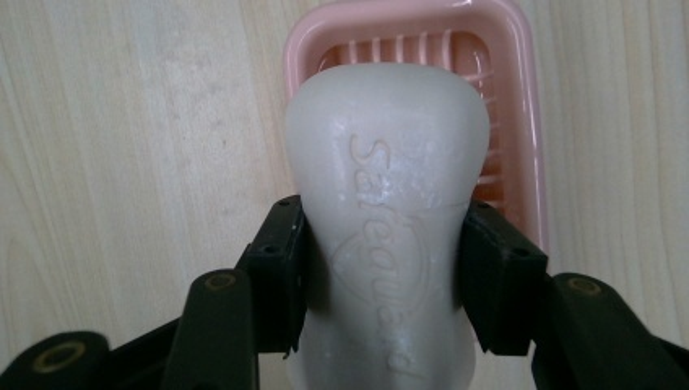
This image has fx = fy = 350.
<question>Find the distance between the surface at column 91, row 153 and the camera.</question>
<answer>Its depth is about 0.154 meters.</answer>
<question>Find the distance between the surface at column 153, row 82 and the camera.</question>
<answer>Its depth is about 0.151 meters.</answer>
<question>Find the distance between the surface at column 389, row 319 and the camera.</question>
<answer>Its depth is about 0.073 meters.</answer>
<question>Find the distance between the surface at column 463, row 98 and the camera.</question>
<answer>Its depth is about 0.074 meters.</answer>
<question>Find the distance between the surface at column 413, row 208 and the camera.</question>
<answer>Its depth is about 0.073 meters.</answer>
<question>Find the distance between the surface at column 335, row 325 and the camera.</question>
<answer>Its depth is about 0.077 meters.</answer>
